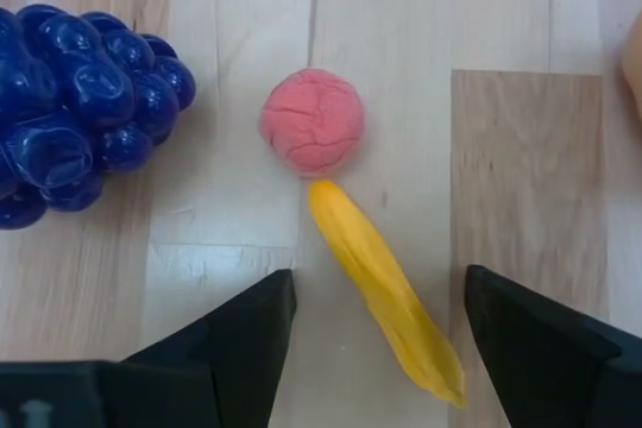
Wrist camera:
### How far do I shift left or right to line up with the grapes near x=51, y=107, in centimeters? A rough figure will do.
6cm to the left

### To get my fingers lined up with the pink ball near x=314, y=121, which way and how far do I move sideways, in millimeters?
16mm to the left

